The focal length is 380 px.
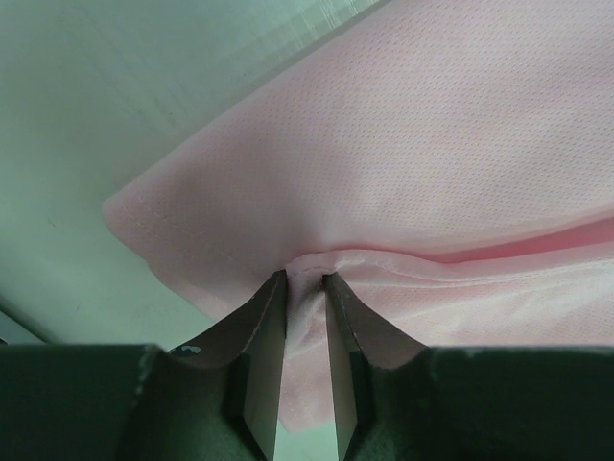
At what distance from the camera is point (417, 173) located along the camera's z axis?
119mm

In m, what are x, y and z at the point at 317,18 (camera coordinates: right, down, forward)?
(0.002, -0.057, 0.098)

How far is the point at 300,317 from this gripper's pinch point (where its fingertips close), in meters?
0.022

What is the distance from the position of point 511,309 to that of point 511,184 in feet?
0.212

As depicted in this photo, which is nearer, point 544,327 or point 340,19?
point 340,19

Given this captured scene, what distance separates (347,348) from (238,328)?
0.089 feet

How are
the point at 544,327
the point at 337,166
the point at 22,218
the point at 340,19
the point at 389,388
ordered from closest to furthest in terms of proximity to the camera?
the point at 389,388 → the point at 340,19 → the point at 337,166 → the point at 22,218 → the point at 544,327

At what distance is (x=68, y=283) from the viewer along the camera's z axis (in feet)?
0.530

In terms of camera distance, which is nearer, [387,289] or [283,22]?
[283,22]

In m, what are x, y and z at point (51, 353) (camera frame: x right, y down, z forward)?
(-0.024, 0.011, 0.034)

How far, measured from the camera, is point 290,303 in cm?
15.5

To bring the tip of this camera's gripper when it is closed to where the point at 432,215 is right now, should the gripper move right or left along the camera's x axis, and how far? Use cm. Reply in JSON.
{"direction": "right", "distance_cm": 4.4}

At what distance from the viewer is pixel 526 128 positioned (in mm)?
110

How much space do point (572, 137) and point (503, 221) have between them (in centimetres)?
3.3

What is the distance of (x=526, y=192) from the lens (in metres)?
0.121

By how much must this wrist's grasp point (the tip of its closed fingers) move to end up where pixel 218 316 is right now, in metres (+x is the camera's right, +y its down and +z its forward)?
(-0.039, 0.019, 0.019)

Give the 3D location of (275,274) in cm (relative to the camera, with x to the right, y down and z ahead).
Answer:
(-1.2, 1.4, 13.8)

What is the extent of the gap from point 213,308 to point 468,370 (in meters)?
0.145

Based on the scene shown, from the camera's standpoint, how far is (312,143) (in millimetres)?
116

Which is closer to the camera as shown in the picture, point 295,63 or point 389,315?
point 295,63

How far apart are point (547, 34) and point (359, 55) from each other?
0.049 metres

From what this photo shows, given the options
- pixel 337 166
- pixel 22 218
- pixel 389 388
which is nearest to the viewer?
pixel 389 388

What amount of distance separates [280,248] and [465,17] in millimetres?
92

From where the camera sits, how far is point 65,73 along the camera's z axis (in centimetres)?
10.9

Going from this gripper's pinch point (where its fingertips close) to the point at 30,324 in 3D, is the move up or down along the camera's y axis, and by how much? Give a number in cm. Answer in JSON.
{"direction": "down", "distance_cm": 2.5}

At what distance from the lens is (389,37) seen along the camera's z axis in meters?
0.098

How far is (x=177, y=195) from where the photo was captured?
12.9 cm
